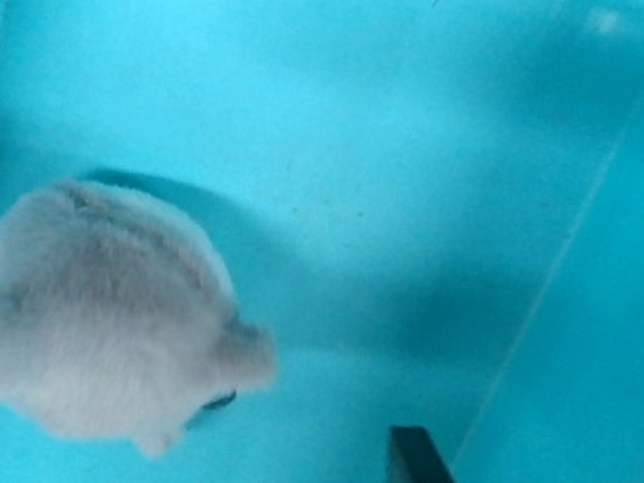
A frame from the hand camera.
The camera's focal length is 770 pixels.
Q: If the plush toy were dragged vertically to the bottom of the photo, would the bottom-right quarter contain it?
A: No.
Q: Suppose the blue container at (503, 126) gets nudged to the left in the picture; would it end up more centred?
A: Yes.
